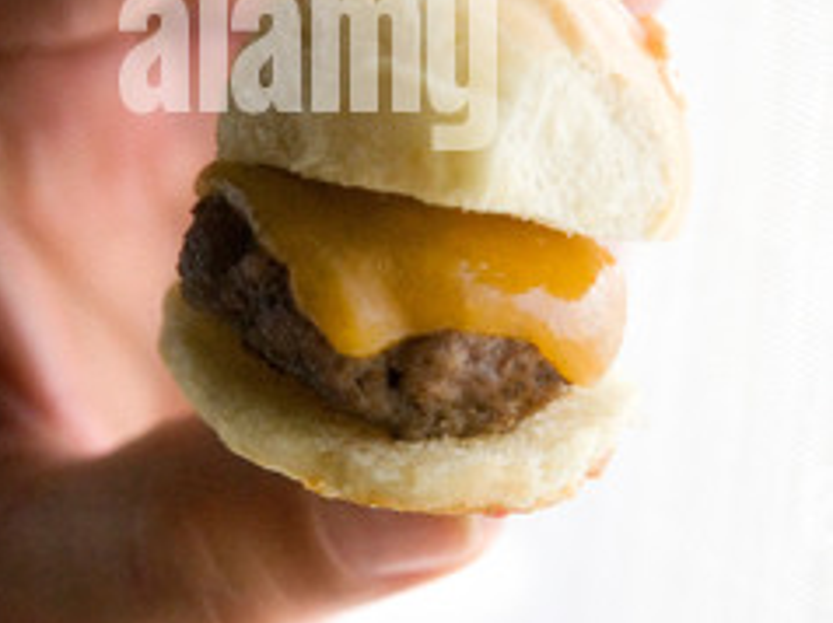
(1) What's the camera's distance to the bottom bun at (376, 453)? Roughly is fine.
Solution: 31 centimeters
(2) Roughly how far is point (253, 533) from the top bun at (544, 99) in the actual scene? Roughly is fine.
Solution: 7 centimeters
(3) What distance is the beef patty at (362, 383) from the camera at? Roughly is fine.
Solution: 31 centimeters
(4) Work out how far the top bun at (544, 99) is from the camera's viewpoint. Roughly is fine.
Solution: 30 centimeters
(5) Going by depth from the camera, is point (47, 439) the nearer one relative to the slider burger at (435, 250)?
Solution: No
(6) Quick one: depth of the melted cheddar cheese at (432, 271)? Roughly is fine.
Solution: 30 centimeters
(7) Give the 3D distance separating the slider burger at (435, 250) and the bottom bun at (376, 453). Roughly is fine.
Solution: 2 centimeters
(8) In the actual world, the beef patty at (362, 383) is how far from point (47, 439)? Roughly is fine.
Solution: 9 centimeters
